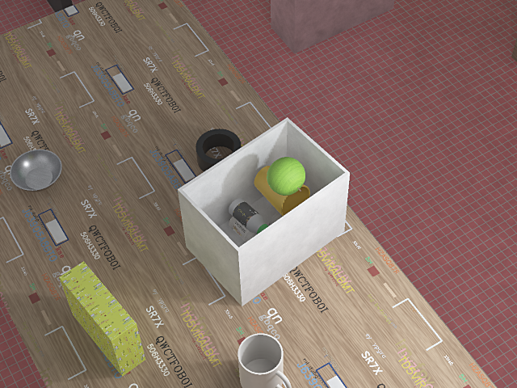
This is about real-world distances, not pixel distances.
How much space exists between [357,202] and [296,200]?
1.123m

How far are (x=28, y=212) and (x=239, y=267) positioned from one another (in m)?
0.583

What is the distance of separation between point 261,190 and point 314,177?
0.123 meters

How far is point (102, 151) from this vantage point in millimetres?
2309

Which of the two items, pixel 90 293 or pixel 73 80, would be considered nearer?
pixel 90 293

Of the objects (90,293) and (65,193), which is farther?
(65,193)

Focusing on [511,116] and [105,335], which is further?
[511,116]

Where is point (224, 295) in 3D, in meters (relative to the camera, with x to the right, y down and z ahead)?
(-0.075, 0.221, 2.066)

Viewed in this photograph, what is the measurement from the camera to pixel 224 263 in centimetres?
198.2

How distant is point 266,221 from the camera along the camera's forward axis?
7.134 feet

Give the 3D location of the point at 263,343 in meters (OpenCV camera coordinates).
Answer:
(0.011, 0.303, 1.916)

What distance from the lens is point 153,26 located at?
2561 mm

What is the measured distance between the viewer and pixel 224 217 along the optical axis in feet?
7.080

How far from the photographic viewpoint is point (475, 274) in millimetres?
3035

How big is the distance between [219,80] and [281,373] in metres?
0.884

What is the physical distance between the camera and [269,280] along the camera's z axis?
81.06 inches

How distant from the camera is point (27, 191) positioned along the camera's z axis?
2.214m

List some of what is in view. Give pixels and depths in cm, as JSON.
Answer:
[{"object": "bottle", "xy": [247, 216], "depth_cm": 207.5}]
